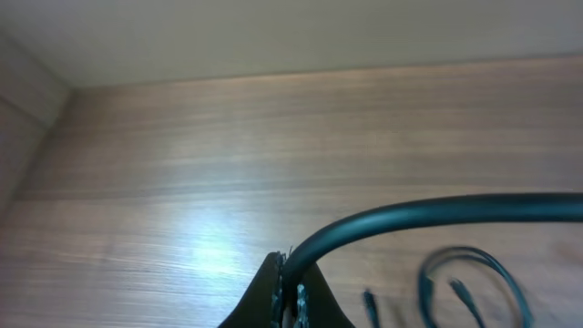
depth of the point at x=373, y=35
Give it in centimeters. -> Around 48.7 cm
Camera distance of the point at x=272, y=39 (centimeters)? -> Around 51.7 cm
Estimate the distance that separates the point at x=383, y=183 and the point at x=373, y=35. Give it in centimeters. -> Around 24.7 cm
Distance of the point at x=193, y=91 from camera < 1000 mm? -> Yep
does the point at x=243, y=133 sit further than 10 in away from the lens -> Yep
